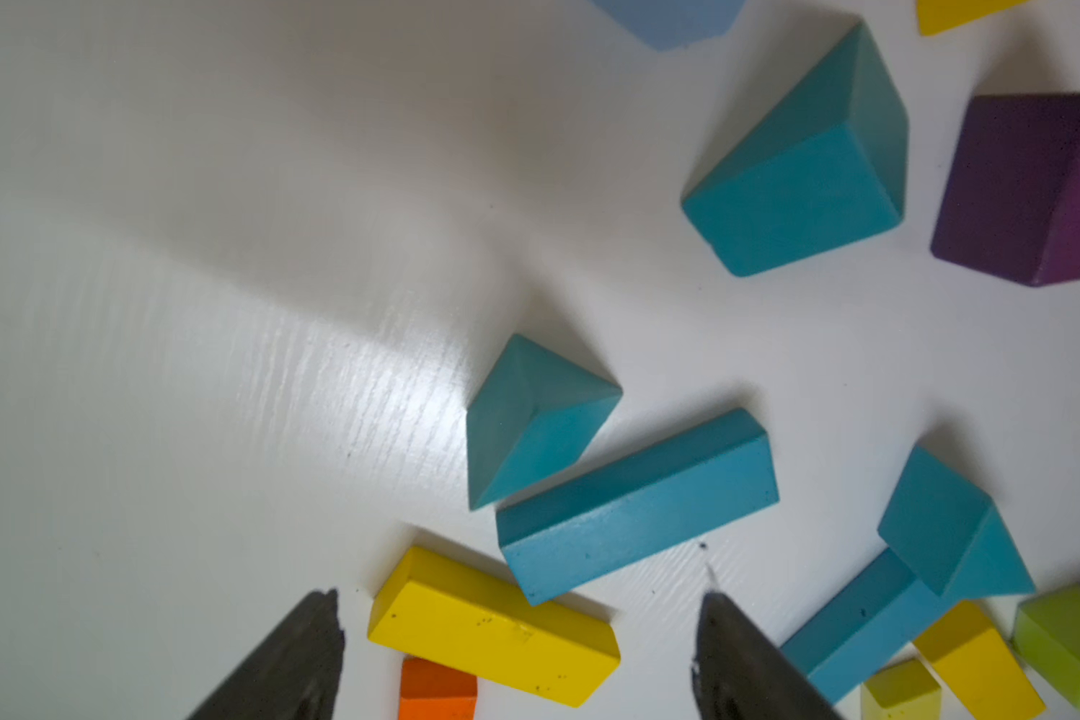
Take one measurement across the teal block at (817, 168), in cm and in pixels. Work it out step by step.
Actual span: about 3.7 cm
Opposite edges: (766, 117), (881, 231)
Span in pixels = sqrt((881 - 766)^2 + (231 - 117)^2) = 162 px
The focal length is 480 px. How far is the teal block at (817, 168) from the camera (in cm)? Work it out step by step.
Depth = focal length * actual span / span in pixels = 480 * 3.7 / 162 = 11.0 cm
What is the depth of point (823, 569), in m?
0.198
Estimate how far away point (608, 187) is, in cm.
12.6
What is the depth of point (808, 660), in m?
0.204
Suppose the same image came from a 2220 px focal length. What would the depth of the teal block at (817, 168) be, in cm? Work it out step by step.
Depth = focal length * actual span / span in pixels = 2220 * 3.7 / 162 = 50.7 cm
